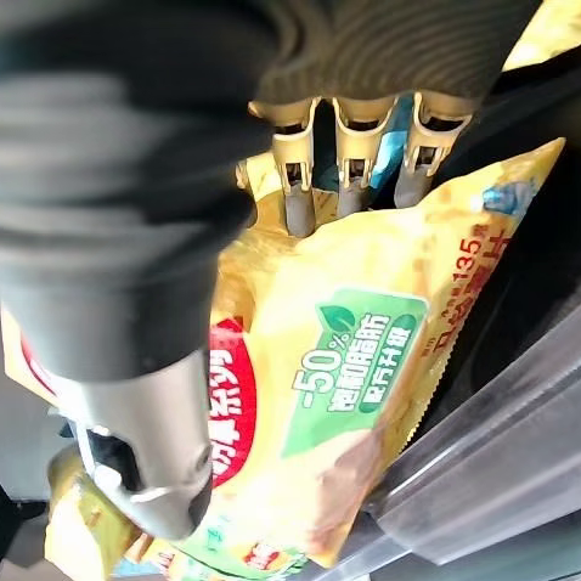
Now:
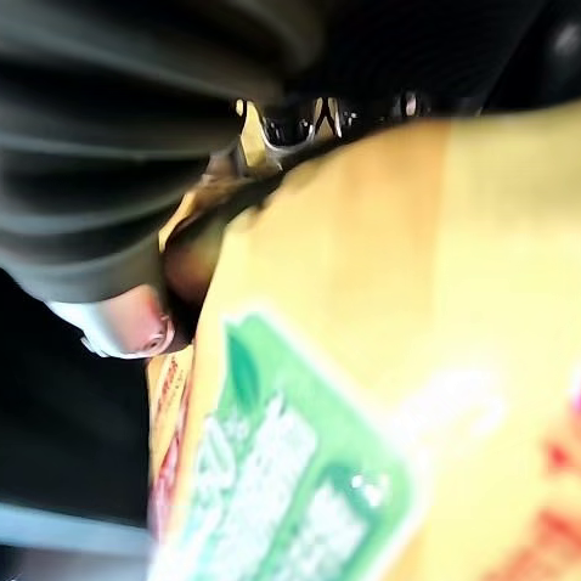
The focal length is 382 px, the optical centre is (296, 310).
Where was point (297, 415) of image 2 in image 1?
moved
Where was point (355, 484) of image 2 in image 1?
moved
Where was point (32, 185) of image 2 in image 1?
moved
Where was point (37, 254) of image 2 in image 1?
moved
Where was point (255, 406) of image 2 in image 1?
moved
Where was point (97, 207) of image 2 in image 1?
moved
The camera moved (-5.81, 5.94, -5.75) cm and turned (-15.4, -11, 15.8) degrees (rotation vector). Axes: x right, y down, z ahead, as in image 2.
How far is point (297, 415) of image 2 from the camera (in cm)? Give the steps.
Same point in image 1: it moved, so can't triangulate
Depth by eye ≈ 8.3 cm
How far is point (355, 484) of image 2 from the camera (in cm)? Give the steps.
Same point in image 1: it moved, so can't triangulate
Depth by eye ≈ 7.5 cm
